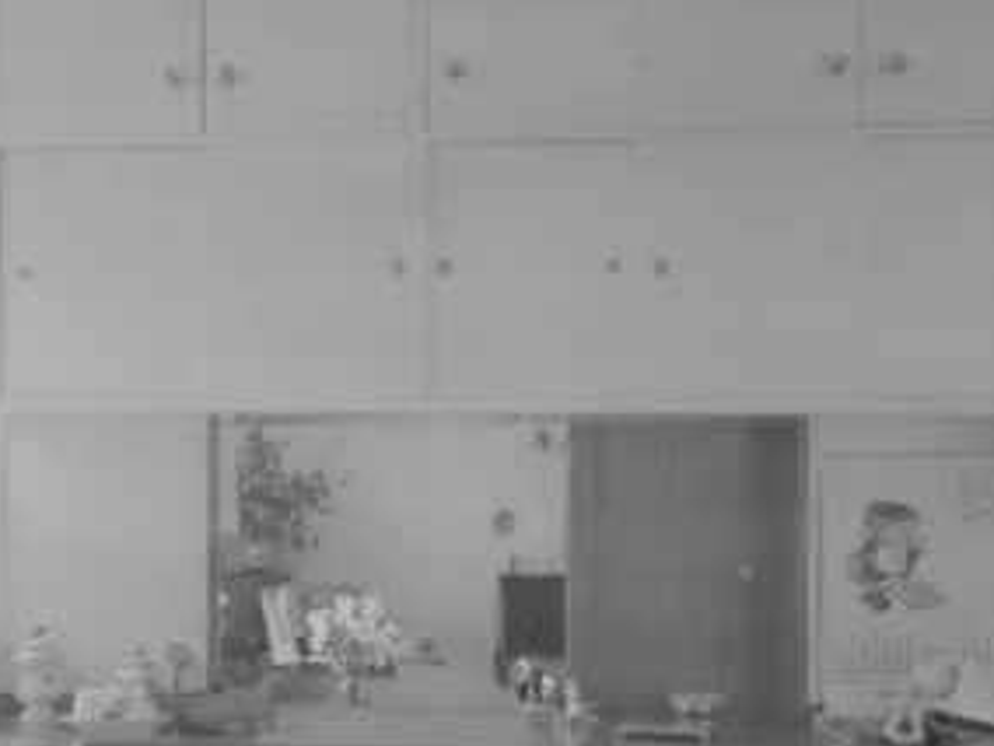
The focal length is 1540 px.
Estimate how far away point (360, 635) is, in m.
3.584
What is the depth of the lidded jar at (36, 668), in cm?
348.8
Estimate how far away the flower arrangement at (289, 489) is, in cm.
358.4
